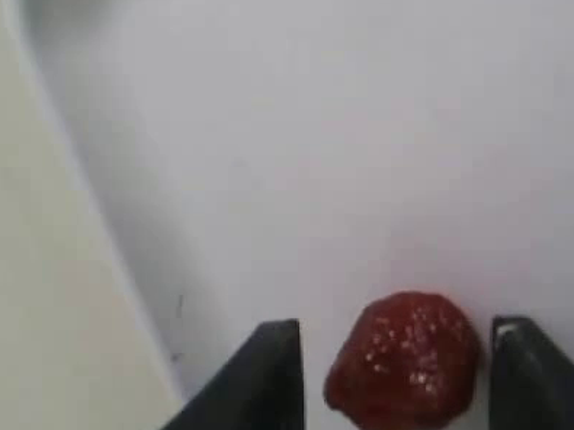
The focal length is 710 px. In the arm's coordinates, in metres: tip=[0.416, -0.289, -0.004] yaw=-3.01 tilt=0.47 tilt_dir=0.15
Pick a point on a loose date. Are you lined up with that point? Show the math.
Loose date: at (404, 363)
Where the gripper would land: (402, 366)
Gap right in the picture: about 0.000 m
Gap up in the picture: about 0.000 m
Picture right, in the arm's axes = (cos(yaw), sin(yaw)) = (cos(-3.01), sin(-3.01)) = (-0.991, -0.131)
Picture up, in the arm's axes = (-sin(yaw), cos(yaw)) = (0.131, -0.991)
Move = gap right * picture right + gap up * picture up = 0.000 * (-0.991, -0.131) + 0.000 * (0.131, -0.991) = (0.000, 0.000) m
Goal = tip + move = (0.416, -0.289) + (0.000, 0.000) = (0.416, -0.289) m
Distance to move = sqrt(0.000^2 + 0.000^2) = 0.000 m
Lined up (within 0.02 m)? 0.000 < 0.02, so yes
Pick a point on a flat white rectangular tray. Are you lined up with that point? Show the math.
Flat white rectangular tray: at (289, 83)
Where the gripper would land: (402, 366)
Gap right in the picture: about -0.030 m
Gap up in the picture: about 0.043 m
Picture right, in the arm's axes = (cos(yaw), sin(yaw)) = (cos(-3.01), sin(-3.01)) = (-0.991, -0.131)
Picture up, in the arm's axes = (-sin(yaw), cos(yaw)) = (0.131, -0.991)
Move = gap right * picture right + gap up * picture up = -0.030 * (-0.991, -0.131) + 0.043 * (0.131, -0.991) = (0.035, -0.039) m
Goal = tip + move = (0.416, -0.289) + (0.035, -0.039) = (0.451, -0.328) m
Distance to move = sqrt(0.035^2 + (-0.039)^2) = 0.052 m
Lined up (within 0.02 m)? 0.052 >= 0.02, so no
